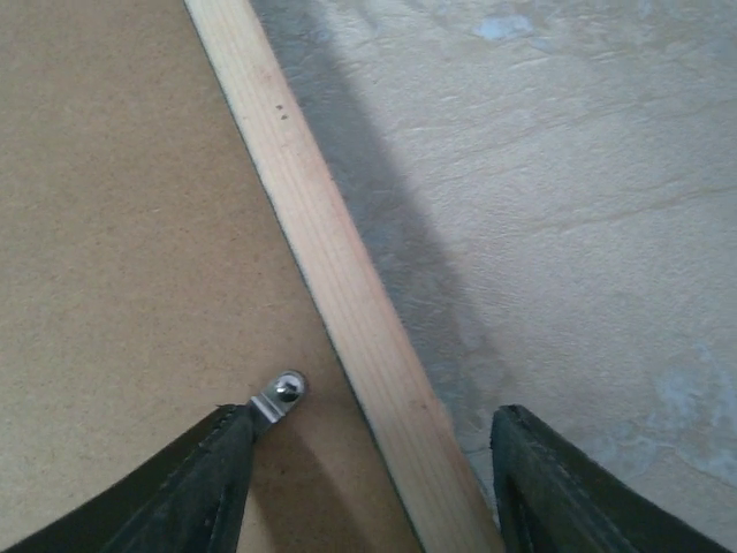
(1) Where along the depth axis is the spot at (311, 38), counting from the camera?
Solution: 12.8 cm
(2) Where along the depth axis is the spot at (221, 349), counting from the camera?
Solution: 10.9 cm
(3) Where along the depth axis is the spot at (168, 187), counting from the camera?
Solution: 11.8 cm
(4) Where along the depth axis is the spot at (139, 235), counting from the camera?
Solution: 11.6 cm
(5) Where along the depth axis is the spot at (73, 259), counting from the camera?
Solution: 11.5 cm
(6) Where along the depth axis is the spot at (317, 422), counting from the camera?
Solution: 10.4 cm
